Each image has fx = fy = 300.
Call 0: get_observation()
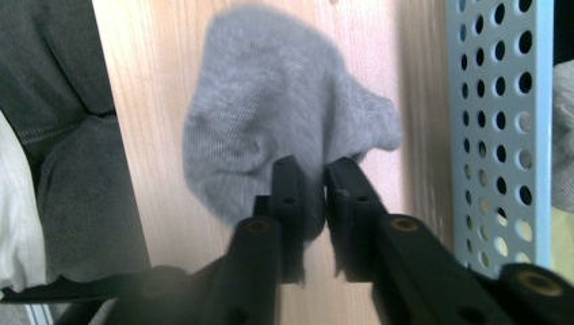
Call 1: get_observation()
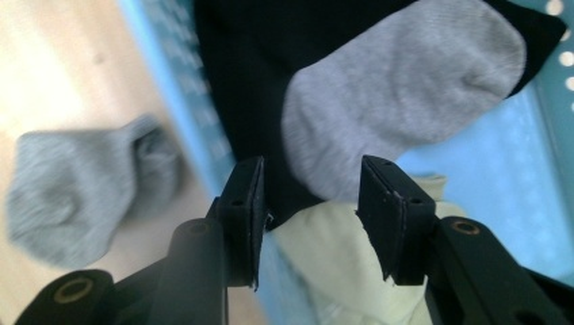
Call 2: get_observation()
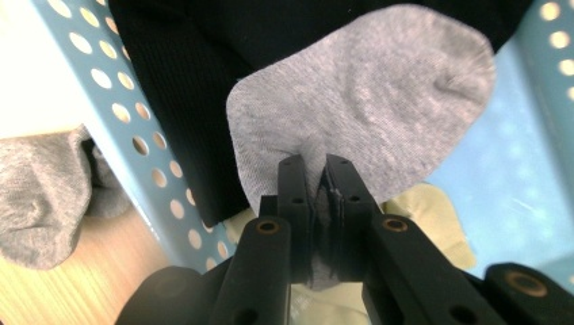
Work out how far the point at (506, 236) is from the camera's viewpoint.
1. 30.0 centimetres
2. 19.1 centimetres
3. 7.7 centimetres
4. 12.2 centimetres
2

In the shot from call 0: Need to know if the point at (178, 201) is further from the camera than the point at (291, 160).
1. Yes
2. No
1

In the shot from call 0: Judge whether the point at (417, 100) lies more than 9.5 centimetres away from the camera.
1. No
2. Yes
2

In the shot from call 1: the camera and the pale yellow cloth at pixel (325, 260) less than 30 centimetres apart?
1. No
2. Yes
2

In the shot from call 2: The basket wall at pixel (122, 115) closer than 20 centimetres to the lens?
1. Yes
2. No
1

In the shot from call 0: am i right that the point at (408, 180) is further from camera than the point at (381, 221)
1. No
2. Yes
2

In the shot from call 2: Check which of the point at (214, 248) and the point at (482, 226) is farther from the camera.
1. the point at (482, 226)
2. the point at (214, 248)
1

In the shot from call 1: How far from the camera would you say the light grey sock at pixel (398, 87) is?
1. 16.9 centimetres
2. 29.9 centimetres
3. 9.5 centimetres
1

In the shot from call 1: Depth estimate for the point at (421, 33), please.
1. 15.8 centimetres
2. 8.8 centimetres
1

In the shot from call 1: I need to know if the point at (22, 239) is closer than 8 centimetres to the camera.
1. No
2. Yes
1

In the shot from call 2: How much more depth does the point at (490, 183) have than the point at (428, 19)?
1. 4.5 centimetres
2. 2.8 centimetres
1

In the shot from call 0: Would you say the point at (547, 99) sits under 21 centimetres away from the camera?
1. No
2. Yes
2

